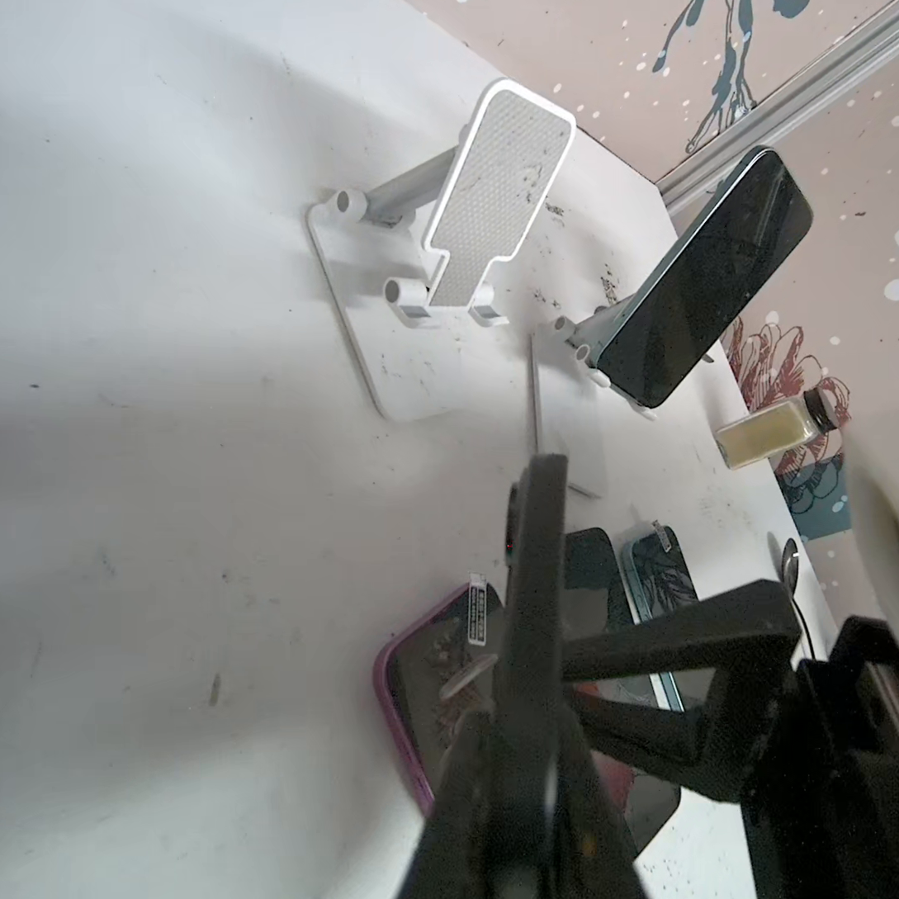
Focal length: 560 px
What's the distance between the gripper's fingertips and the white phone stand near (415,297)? 0.188 m.
